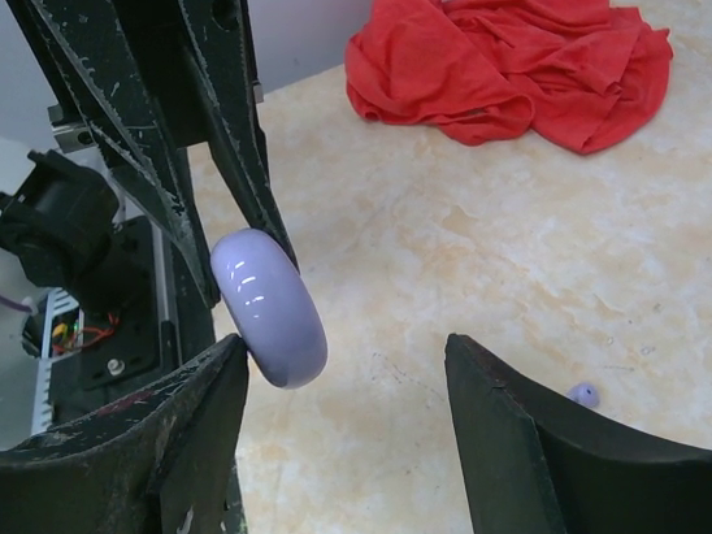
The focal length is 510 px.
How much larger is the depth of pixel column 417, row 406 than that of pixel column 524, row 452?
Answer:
29.1 centimeters.
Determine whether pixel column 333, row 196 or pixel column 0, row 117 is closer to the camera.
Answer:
Pixel column 333, row 196.
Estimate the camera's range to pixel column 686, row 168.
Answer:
44.8 centimeters.
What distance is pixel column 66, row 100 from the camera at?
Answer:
17.8 centimeters.
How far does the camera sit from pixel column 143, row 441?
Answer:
7.5 centimeters.
